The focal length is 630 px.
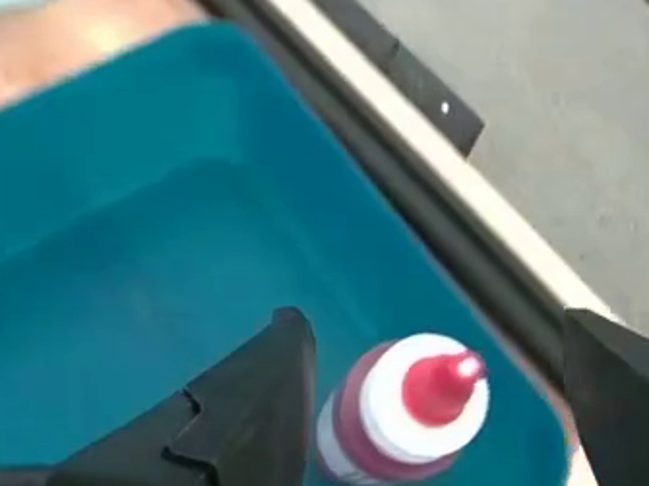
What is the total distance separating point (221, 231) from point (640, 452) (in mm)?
201

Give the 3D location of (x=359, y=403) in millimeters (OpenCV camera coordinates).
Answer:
(9, 39, 154)

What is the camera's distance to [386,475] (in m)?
0.16

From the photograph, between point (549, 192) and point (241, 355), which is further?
point (549, 192)

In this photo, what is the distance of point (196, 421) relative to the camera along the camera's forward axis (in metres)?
0.07

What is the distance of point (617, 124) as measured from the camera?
1377mm

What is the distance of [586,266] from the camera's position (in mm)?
1221

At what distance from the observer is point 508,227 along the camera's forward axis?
26.1cm

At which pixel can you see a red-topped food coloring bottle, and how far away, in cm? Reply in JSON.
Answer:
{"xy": [403, 409], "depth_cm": 14.1}

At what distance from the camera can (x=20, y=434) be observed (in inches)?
8.80

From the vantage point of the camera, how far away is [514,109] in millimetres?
1365

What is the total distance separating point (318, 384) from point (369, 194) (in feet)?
0.26

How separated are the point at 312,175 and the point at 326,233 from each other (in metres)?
0.03

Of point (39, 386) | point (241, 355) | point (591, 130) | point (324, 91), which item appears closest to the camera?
point (241, 355)

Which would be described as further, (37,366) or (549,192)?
(549,192)

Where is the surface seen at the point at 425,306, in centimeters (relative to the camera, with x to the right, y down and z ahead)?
(3.4, 2.1, 20.9)

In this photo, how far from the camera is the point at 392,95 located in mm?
289

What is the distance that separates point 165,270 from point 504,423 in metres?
0.14
